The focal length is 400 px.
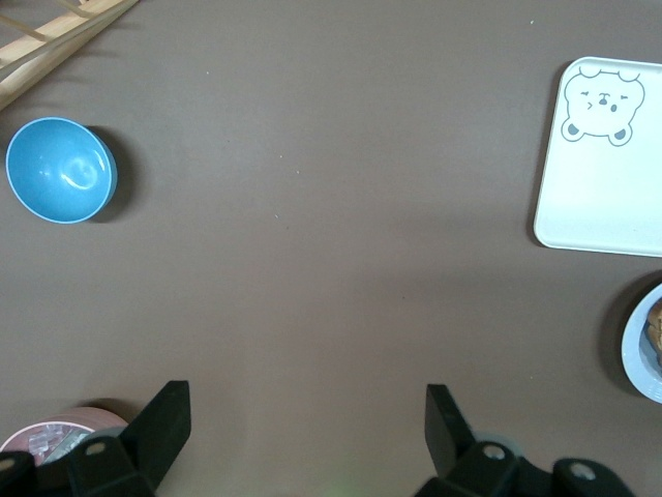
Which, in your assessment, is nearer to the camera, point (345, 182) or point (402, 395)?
point (345, 182)

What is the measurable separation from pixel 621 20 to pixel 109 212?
768 mm

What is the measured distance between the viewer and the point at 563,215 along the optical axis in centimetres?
59.4

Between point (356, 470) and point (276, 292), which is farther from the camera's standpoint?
point (356, 470)

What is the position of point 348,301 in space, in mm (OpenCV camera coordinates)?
(21, 74, 613)

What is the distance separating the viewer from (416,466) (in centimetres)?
66.8

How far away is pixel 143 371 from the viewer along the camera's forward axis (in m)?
0.62

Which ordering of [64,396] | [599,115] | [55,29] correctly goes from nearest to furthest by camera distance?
[55,29], [599,115], [64,396]

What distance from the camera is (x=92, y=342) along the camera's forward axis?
2.014ft

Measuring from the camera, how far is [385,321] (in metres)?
0.62

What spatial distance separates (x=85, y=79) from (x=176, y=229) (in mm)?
235

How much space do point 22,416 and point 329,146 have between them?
0.64 meters

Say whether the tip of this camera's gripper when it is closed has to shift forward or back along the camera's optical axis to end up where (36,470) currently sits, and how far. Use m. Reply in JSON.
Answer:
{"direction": "back", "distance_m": 0.062}

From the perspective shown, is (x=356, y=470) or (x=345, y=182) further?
(x=356, y=470)

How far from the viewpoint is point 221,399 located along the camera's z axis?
25.06 inches

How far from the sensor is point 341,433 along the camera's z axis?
25.71 inches

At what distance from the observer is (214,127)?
22.07 inches

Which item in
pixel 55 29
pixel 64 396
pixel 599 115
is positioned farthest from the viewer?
pixel 64 396

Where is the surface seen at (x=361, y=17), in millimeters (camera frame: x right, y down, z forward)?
(37, -319, 539)

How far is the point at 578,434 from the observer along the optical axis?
0.67 m

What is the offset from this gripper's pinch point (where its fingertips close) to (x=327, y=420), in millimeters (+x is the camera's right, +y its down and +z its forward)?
(-1, 210, 484)

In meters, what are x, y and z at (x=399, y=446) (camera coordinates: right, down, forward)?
(0.108, 0.320, 0.660)

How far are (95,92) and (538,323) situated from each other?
73.4 centimetres

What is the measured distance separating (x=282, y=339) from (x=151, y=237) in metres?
0.25

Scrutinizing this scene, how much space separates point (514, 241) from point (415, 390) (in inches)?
11.03

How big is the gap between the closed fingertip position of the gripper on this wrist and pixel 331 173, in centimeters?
44.9

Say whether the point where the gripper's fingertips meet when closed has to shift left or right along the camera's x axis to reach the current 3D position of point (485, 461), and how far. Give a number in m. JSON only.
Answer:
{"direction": "right", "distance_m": 0.049}
